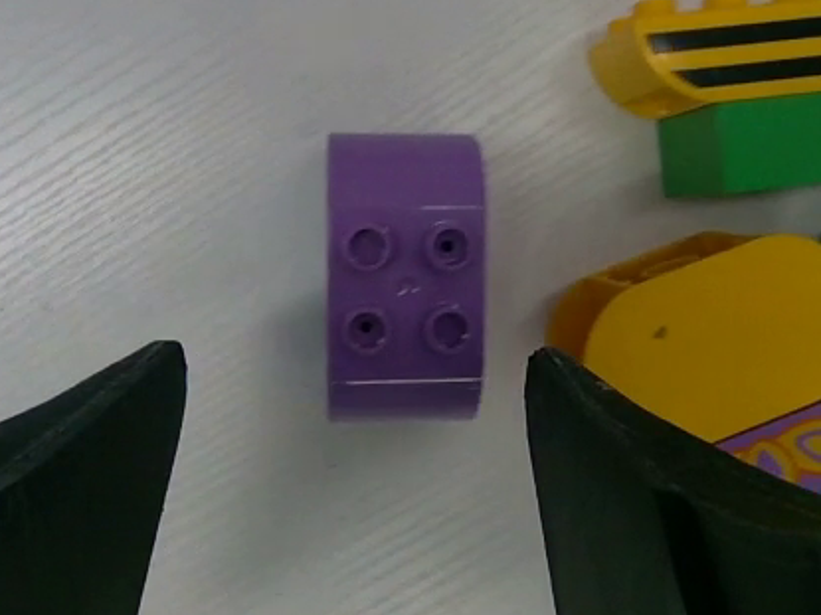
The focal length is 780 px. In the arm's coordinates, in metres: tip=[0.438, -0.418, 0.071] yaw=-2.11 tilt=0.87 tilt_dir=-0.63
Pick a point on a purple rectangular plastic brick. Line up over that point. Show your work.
Purple rectangular plastic brick: at (406, 192)
Where the gripper would land: (348, 360)
Error right in the image ≈ 0.011 m
Error up in the image ≈ 0.033 m
Image right, in the arm's axes = (cos(yaw), sin(yaw)) = (cos(-2.11), sin(-2.11)) = (-0.513, -0.858)
Image up, in the arm's axes = (-sin(yaw), cos(yaw)) = (0.858, -0.513)
Move = error right * image right + error up * image up = 0.011 * (-0.513, -0.858) + 0.033 * (0.858, -0.513) = (0.023, -0.026) m
Target = tip + move = (0.438, -0.418) + (0.023, -0.026) = (0.461, -0.444) m
Length of the move = sqrt(0.023^2 + (-0.026)^2) = 0.035 m
Lined up before the move (within 0.02 m)? 0.035 >= 0.02, so no
